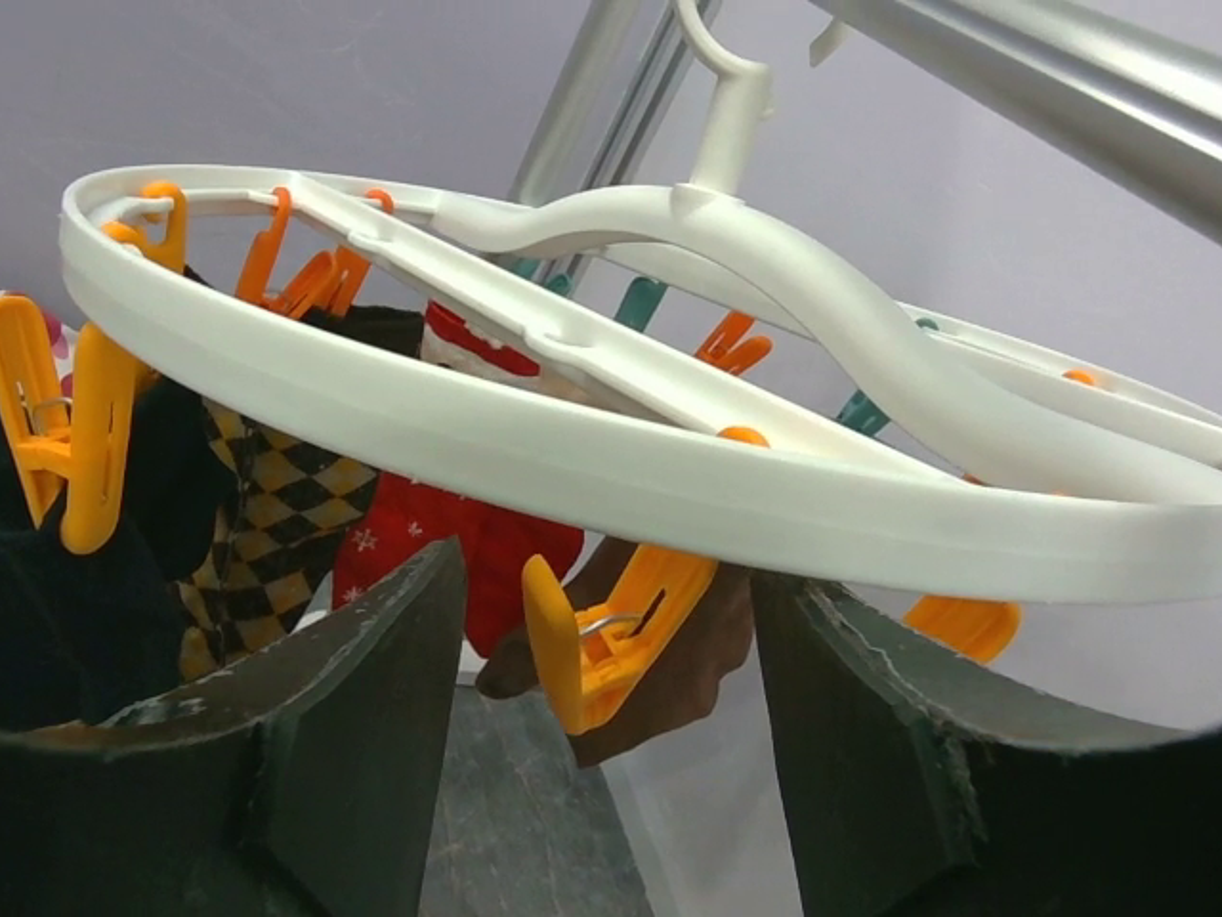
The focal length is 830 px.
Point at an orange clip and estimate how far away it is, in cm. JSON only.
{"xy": [65, 430], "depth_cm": 18.6}
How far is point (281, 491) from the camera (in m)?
0.42
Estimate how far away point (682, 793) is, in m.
0.62
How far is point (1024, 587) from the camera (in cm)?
11.4
